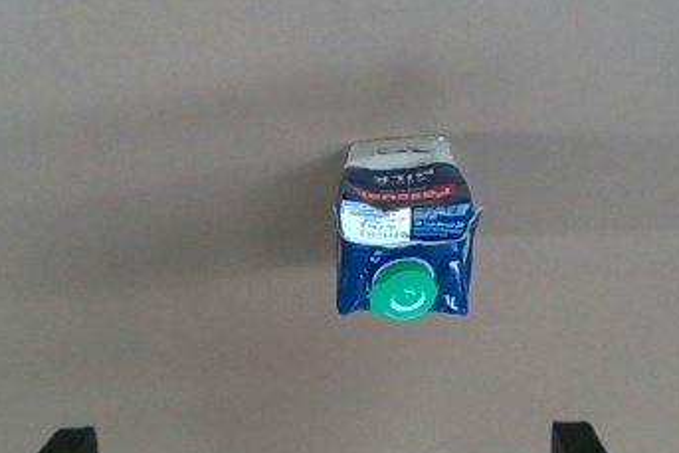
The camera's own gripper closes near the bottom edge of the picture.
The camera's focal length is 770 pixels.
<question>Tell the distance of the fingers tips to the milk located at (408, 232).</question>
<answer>Looks like 22.7cm.</answer>
